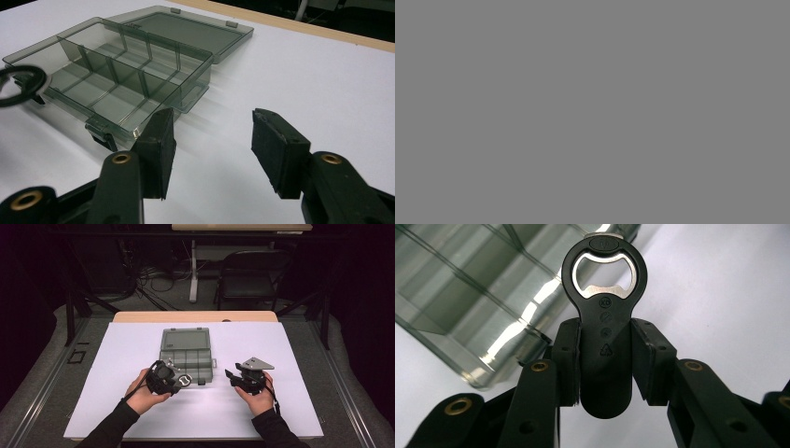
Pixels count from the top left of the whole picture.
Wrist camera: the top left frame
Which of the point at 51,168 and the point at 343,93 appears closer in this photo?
the point at 51,168

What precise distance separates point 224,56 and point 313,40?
0.536 ft

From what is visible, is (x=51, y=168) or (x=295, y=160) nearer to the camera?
(x=295, y=160)

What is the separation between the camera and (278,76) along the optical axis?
259 millimetres

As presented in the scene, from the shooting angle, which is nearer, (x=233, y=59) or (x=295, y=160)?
(x=295, y=160)

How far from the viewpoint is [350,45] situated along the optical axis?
307 millimetres

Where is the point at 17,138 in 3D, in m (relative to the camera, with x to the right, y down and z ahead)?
(-0.176, 0.026, 0.198)

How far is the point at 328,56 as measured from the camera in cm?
28.9

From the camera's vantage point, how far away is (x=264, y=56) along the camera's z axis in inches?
11.42

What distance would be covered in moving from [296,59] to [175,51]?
0.560 ft

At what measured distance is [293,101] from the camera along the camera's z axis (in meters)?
0.230

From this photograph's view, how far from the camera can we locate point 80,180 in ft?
0.557

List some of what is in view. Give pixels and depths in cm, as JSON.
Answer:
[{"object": "open compartment box", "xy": [126, 79], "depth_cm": 23.5}]

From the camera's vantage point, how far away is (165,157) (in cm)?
8.2

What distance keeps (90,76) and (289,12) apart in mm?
1916

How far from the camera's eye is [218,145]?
191 mm

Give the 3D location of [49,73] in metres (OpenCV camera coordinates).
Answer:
(-0.195, -0.052, 0.265)

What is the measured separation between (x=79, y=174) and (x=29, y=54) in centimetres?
17.0
